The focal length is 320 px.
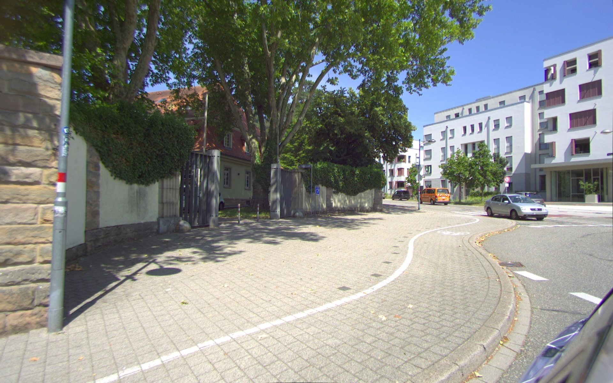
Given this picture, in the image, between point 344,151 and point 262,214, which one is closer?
point 262,214

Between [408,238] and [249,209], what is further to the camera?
[249,209]

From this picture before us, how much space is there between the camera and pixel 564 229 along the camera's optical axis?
41.4 feet

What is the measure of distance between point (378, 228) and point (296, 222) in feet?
14.1

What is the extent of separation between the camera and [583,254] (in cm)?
761

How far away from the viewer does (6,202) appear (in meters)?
3.22

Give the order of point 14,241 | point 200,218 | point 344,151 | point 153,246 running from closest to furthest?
point 14,241 < point 153,246 < point 200,218 < point 344,151

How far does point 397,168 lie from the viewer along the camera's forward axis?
71.7 metres

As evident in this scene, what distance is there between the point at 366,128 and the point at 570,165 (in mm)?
24128

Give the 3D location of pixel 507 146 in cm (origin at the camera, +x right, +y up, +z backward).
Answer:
(3058, 597, -4728)

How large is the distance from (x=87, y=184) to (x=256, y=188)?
14590mm

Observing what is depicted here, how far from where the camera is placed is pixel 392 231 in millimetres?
11454

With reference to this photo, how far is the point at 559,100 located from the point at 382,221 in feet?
114

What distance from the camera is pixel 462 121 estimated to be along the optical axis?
177ft

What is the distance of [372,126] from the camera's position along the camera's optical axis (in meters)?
27.9

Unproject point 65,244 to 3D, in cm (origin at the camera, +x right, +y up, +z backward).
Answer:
(-430, -99, -576)

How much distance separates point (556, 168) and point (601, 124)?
222 inches

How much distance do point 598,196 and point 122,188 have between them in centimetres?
4159

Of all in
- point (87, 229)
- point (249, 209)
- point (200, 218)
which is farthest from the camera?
point (249, 209)

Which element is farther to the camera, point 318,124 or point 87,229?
point 318,124

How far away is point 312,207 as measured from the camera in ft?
69.7

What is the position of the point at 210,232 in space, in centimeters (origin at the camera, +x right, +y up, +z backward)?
(-307, -144, -1064)

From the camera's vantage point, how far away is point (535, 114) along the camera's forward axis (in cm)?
4533
